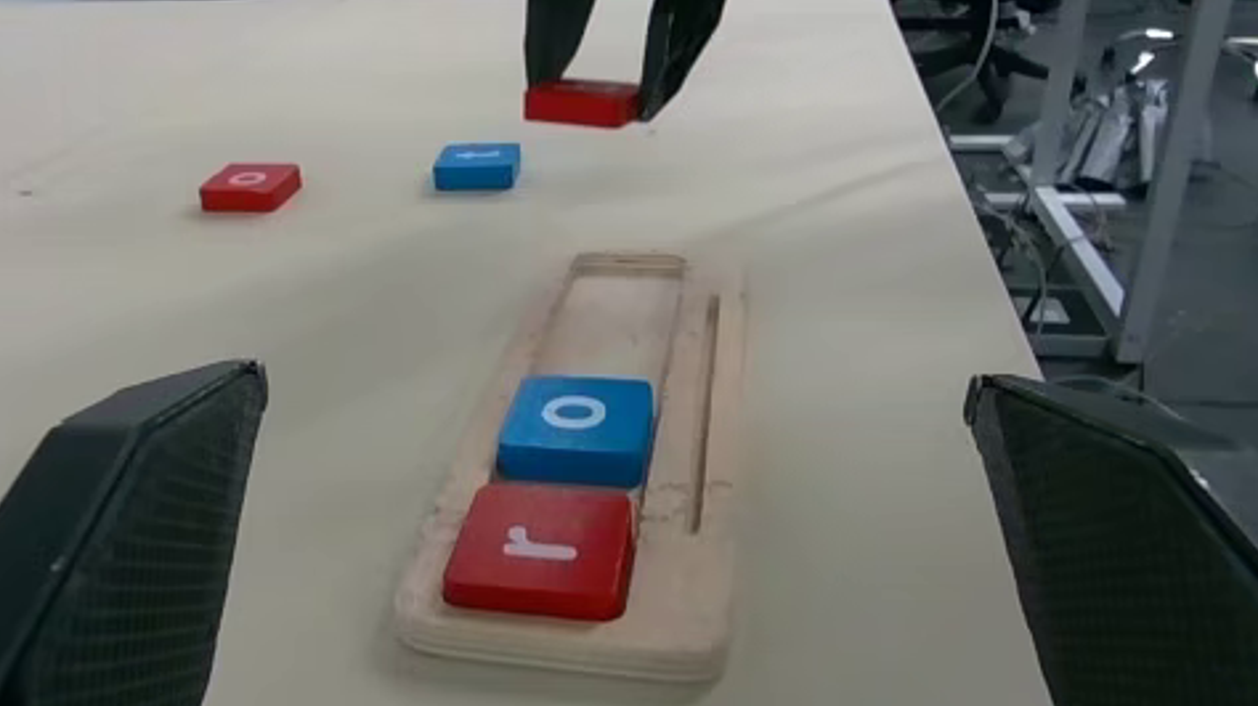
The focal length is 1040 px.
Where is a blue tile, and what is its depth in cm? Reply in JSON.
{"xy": [476, 165], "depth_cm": 39.0}
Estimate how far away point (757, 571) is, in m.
0.20
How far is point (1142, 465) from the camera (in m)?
0.07
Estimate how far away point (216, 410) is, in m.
0.09
